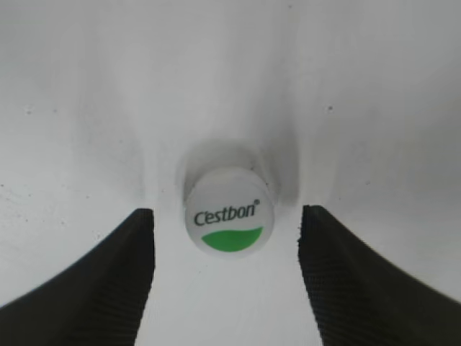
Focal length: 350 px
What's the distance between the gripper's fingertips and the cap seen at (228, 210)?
about 0.010 meters

